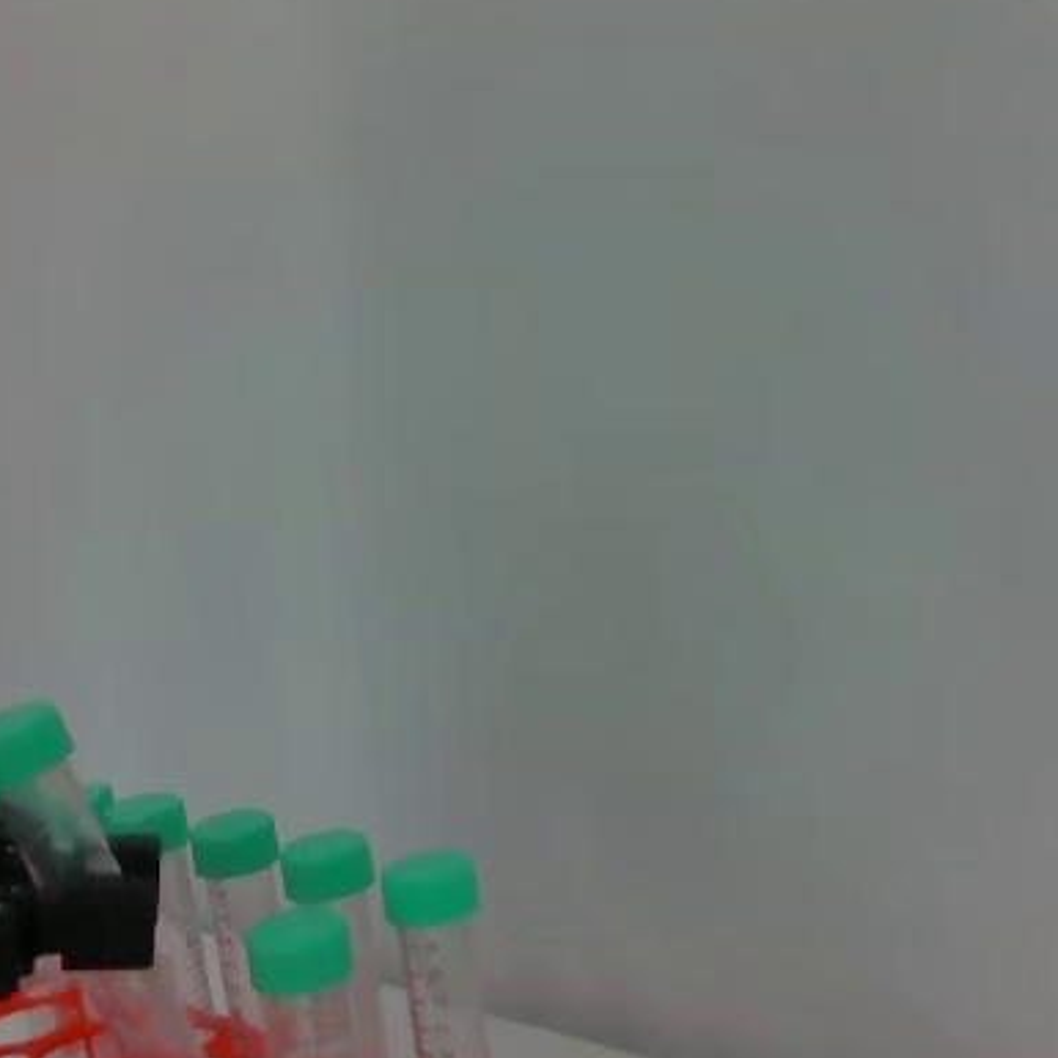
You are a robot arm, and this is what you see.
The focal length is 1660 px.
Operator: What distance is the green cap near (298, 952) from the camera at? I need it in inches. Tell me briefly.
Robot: Looks like 13.4 inches.
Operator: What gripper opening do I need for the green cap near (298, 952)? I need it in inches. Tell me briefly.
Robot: roughly 0.8 inches
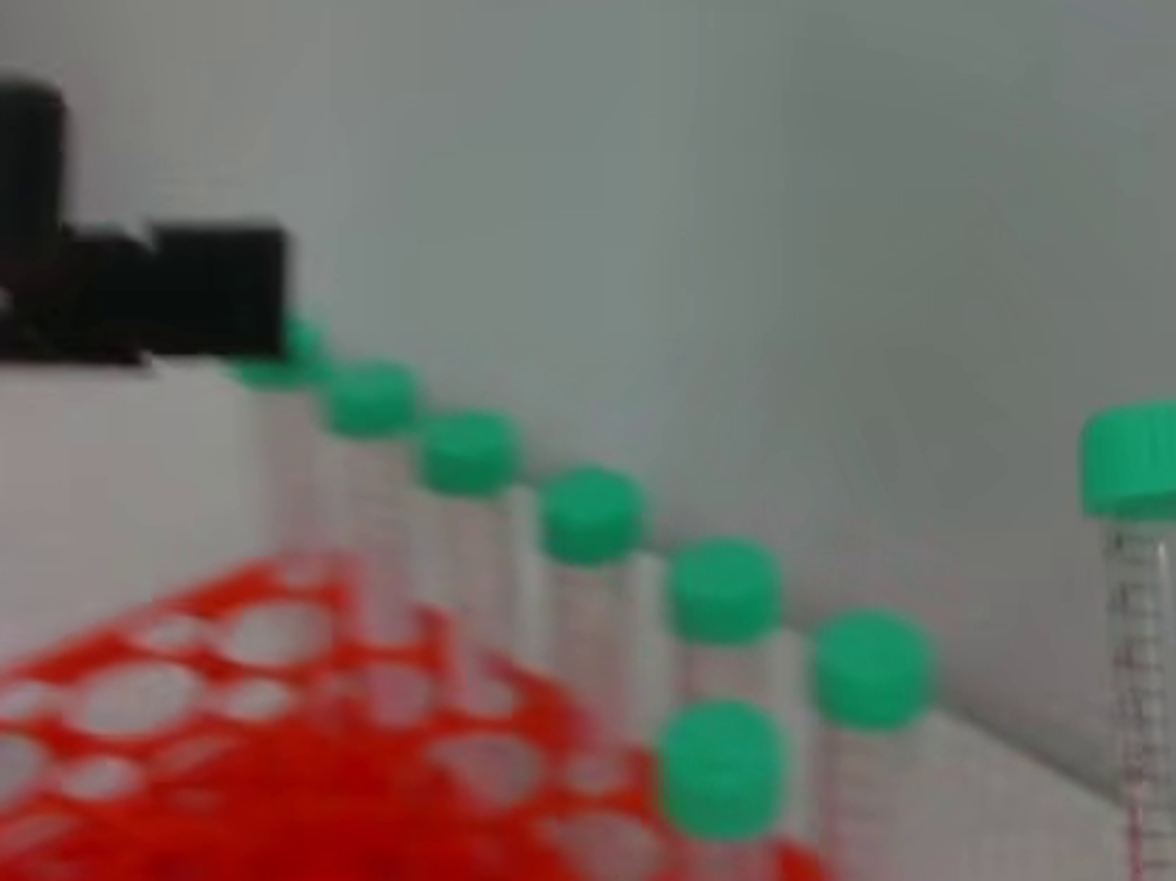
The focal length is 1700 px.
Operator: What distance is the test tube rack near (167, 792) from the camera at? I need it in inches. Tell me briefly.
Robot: Looks like 16.5 inches.
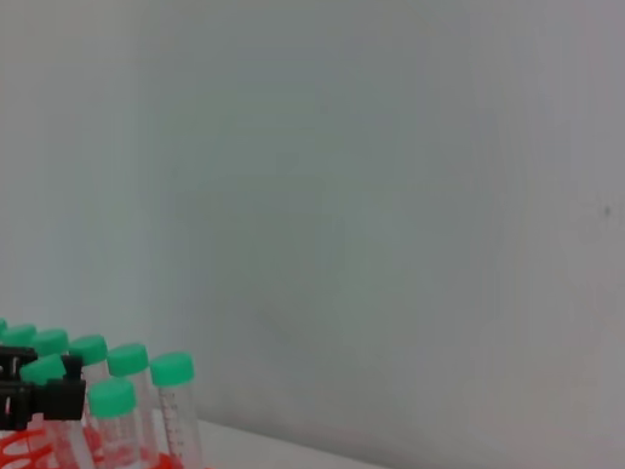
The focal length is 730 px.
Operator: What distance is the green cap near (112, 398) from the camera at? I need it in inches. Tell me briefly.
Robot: Looks like 13.4 inches.
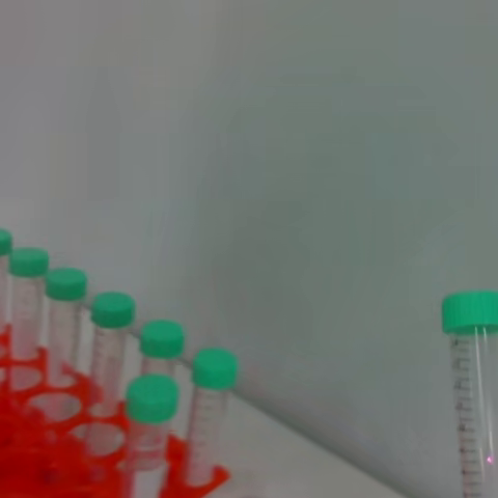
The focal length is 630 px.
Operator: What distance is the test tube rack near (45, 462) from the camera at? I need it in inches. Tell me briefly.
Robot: Looks like 13.2 inches.
